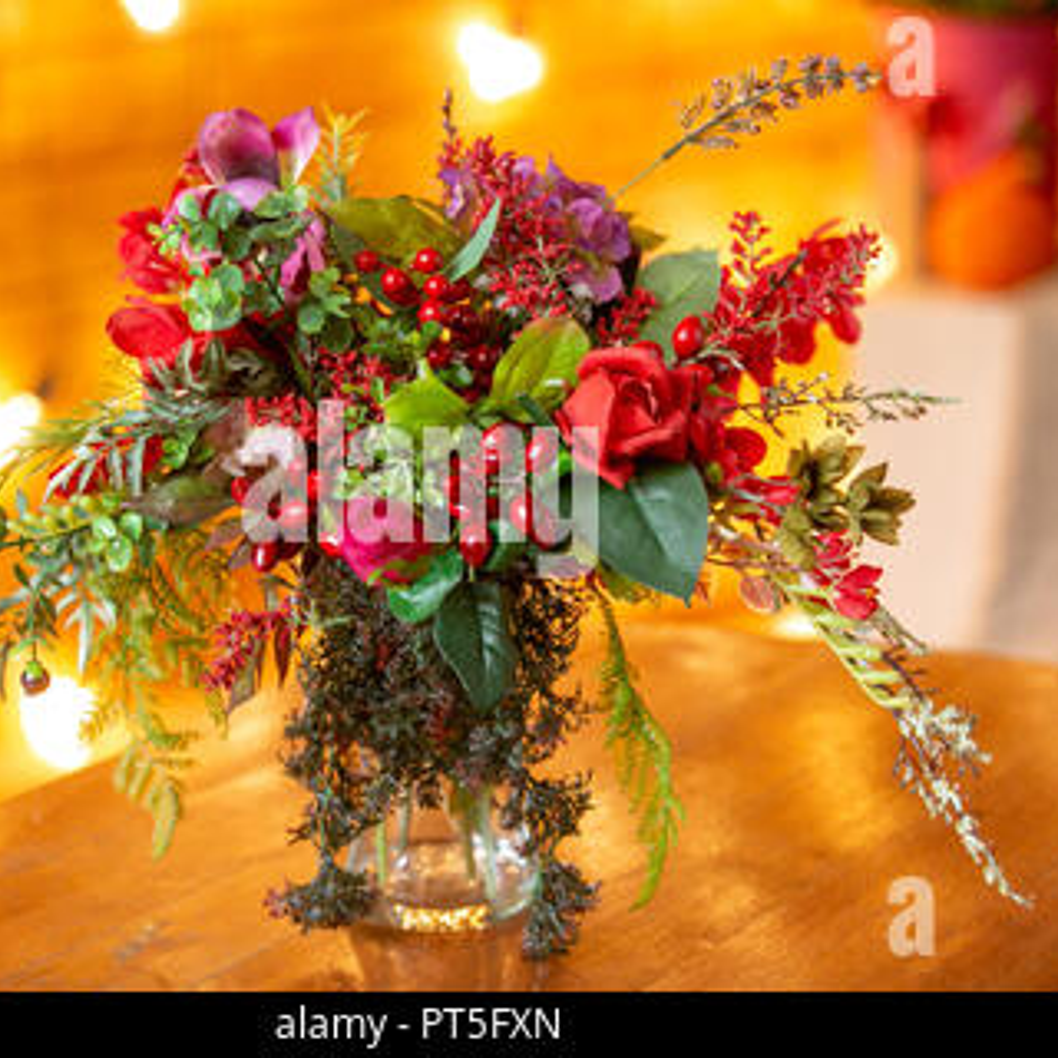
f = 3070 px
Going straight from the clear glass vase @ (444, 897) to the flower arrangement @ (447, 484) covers 23 cm.
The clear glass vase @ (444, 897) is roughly 8 cm across.
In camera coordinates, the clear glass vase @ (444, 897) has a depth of 131 cm.
